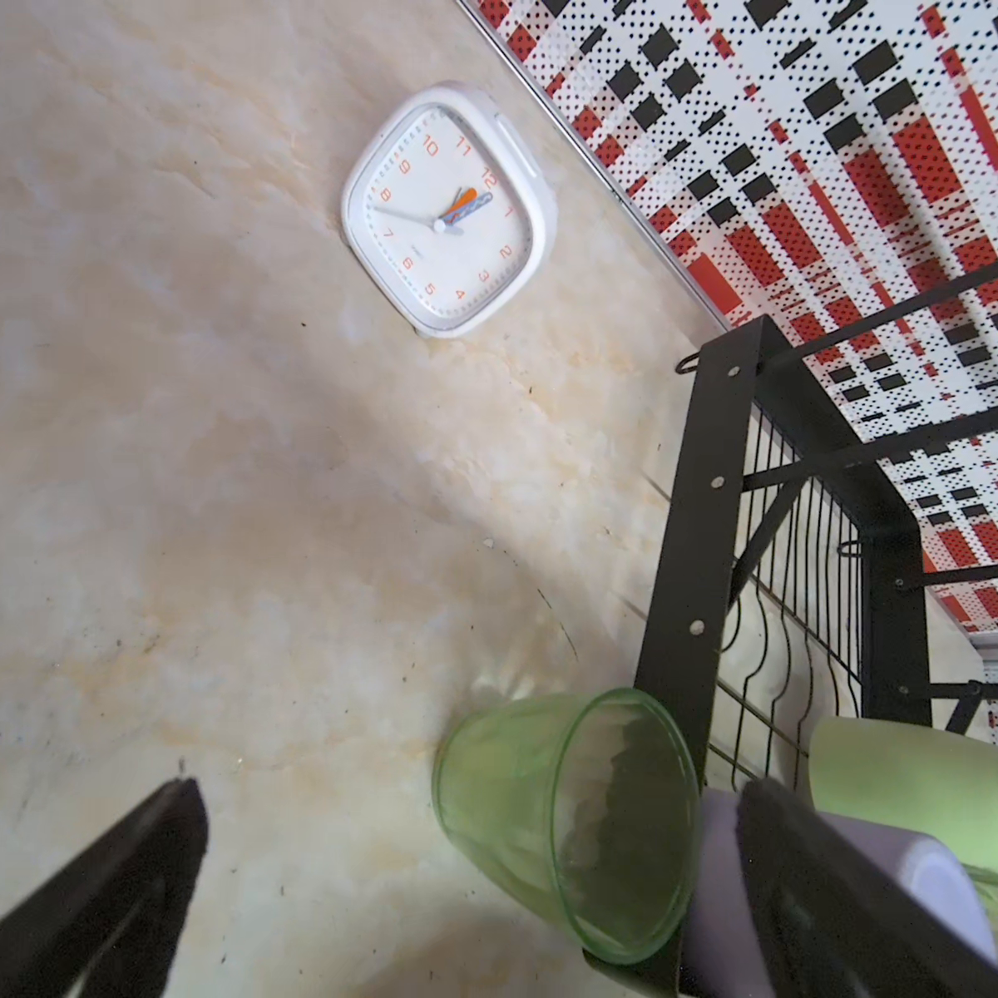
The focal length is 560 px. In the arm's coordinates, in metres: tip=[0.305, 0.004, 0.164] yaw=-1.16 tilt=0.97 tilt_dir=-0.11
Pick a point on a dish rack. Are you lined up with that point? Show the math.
Dish rack: at (787, 629)
Where the gripper would land, going straight down: (223, 755)
Error right in the picture ~ 0.390 m
Error up in the picture ~ 0.065 m
Picture right, in the arm's axes = (cos(yaw), sin(yaw)) = (cos(-1.16), sin(-1.16)) = (0.399, -0.917)
Picture up, in the arm's axes = (-sin(yaw), cos(yaw)) = (0.917, 0.399)
Move = error right * picture right + error up * picture up = 0.390 * (0.399, -0.917) + 0.065 * (0.917, 0.399) = (0.215, -0.332) m
Goal = tip + move = (0.305, 0.004) + (0.215, -0.332) = (0.520, -0.328) m
Length of the move = sqrt(0.215**2 + (-0.332)**2) = 0.396 m
Lined up (within 0.02 m)? 0.396 >= 0.02, so no
